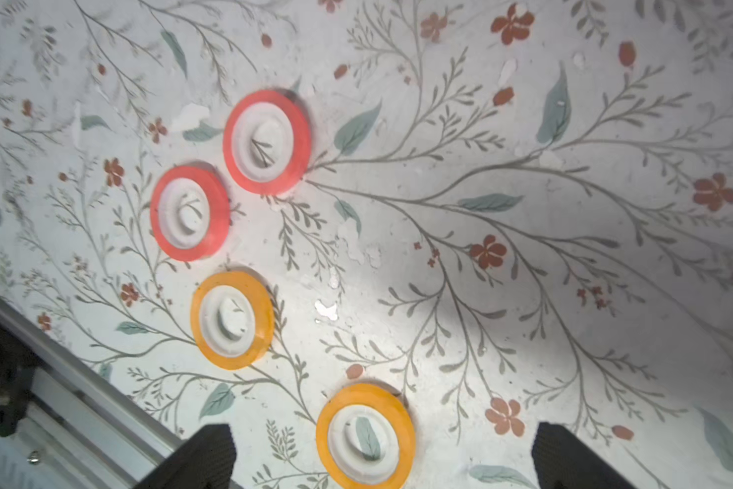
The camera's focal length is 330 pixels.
Question: How far ahead of the fingertips, along the gripper's axis, is the yellow strip seen at (368, 395) (inches)? Digits only.
Answer: 2.6

Question: Give the lateral move that would center the gripper on the yellow strip seen at (368, 395). (Unit: inches) Digits only. Use signs: + is left.
Answer: 0.3

